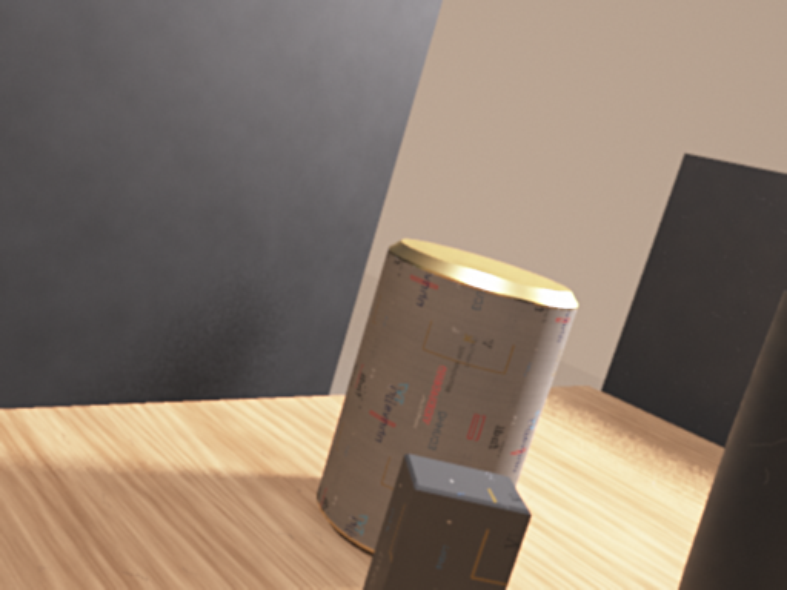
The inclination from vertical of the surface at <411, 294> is 0 deg.
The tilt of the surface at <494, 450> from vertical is 0 deg.
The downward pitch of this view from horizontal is 9 deg.
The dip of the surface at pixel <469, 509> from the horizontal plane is 88 deg.
